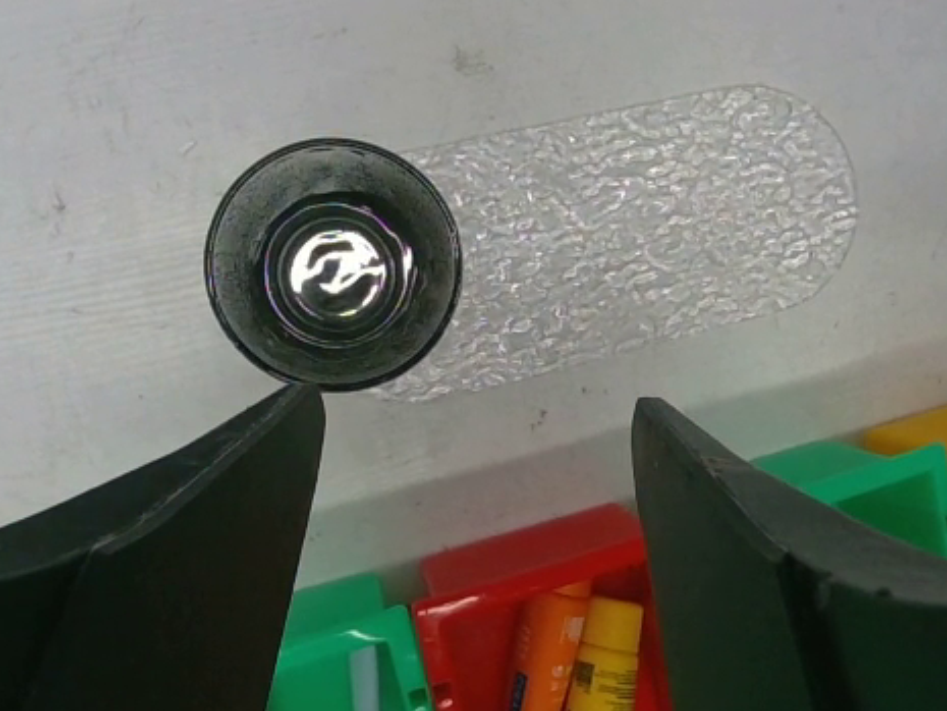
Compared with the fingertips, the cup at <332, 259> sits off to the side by 6.9 cm left.
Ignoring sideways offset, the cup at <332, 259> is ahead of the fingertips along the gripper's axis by 15.3 cm.
